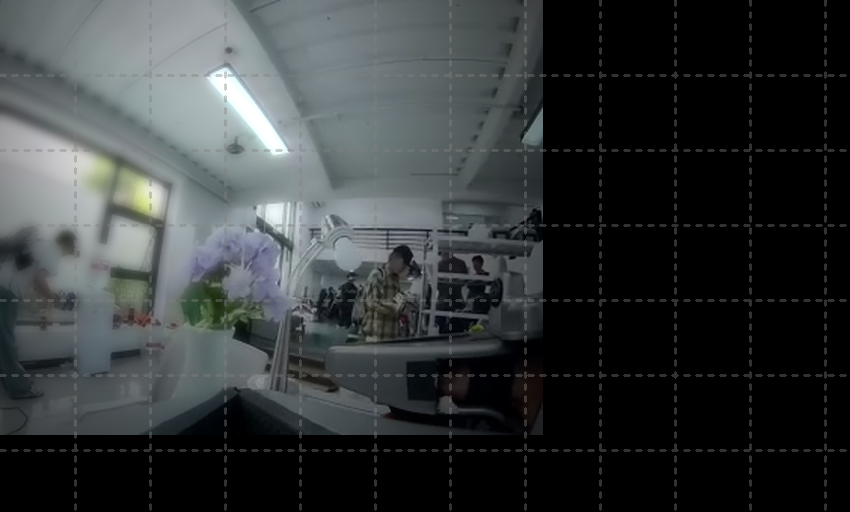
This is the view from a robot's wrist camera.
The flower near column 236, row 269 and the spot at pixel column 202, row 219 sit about 3.69 metres from each other.
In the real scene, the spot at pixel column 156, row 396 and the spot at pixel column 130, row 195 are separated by 2.83 metres, point to point.
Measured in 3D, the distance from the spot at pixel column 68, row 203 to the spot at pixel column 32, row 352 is 1.65 metres.
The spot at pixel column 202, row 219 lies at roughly 3.72 metres from the camera.
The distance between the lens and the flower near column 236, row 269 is 0.20 metres.
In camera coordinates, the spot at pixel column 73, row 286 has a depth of 1.89 metres.
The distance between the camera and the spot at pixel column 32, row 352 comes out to 1.14 metres.
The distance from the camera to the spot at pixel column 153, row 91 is 2.08 metres.
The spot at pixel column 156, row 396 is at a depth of 0.62 metres.
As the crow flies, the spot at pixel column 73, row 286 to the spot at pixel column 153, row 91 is 2.27 metres.
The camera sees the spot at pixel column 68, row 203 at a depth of 2.02 metres.
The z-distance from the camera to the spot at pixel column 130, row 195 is 2.81 metres.
